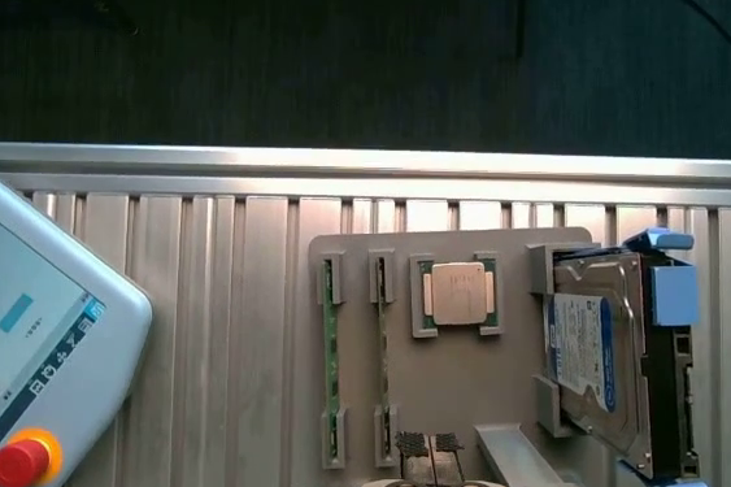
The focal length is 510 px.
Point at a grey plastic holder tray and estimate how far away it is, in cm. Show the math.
Pixel: (461, 379)
Edges: (450, 233), (457, 435)
Size in pixels = √((457 - 450)² + (435 - 233)²) = 202 px
Real size ≈ 14.6 cm
Distance = focal length × real size / size in pixels = 510 × 14.6 / 202 = 36.9 cm
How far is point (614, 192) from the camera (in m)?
0.390
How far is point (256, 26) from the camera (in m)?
1.264
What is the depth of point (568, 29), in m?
1.301
